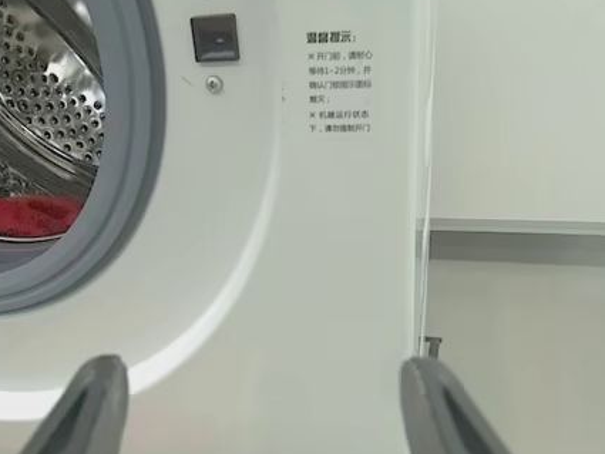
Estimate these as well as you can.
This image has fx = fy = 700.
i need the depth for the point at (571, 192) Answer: 94.3 cm
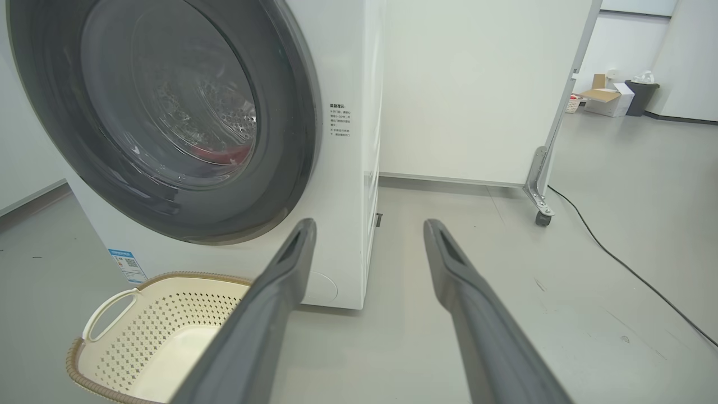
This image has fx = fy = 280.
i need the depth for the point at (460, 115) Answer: 90.4 cm
